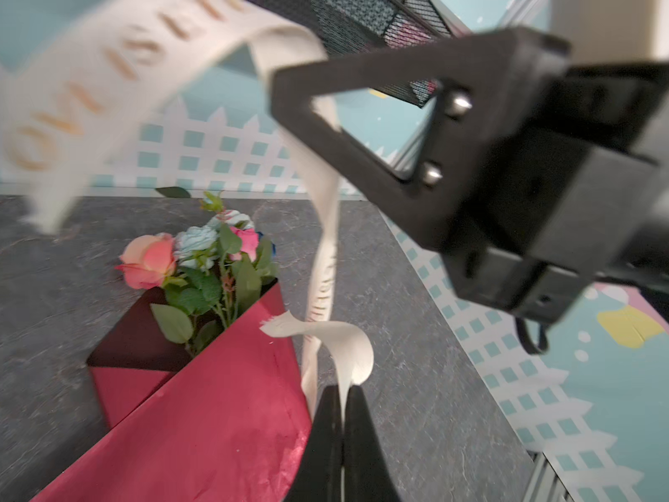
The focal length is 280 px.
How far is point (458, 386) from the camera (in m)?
0.61
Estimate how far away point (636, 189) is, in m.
0.06
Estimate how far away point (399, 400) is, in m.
0.51
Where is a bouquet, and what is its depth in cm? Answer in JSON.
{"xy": [213, 265], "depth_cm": 45.0}
